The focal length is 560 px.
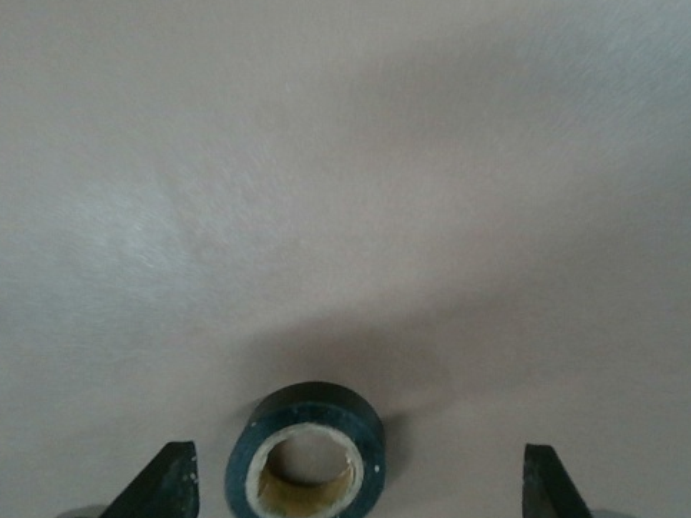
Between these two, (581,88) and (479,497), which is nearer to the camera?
(581,88)

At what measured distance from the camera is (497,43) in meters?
0.168

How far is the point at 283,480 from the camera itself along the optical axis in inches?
7.79

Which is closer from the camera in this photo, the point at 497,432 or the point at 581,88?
the point at 581,88

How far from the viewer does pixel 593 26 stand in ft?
0.540

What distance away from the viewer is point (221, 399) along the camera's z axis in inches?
7.67

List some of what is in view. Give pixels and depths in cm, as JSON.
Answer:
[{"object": "black tape roll", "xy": [308, 462], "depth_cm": 19.6}]

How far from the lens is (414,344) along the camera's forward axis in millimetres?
186

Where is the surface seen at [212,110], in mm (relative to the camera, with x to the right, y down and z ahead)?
(-41, -46, 178)

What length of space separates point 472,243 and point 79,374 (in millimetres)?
141

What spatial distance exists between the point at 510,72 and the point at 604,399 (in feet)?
0.376

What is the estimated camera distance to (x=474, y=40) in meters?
0.168

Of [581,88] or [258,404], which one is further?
[258,404]

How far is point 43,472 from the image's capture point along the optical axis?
0.204 m

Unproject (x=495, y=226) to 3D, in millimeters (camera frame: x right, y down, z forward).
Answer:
(49, -10, 177)

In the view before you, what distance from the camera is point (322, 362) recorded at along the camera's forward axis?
190mm

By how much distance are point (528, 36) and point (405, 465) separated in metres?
0.149
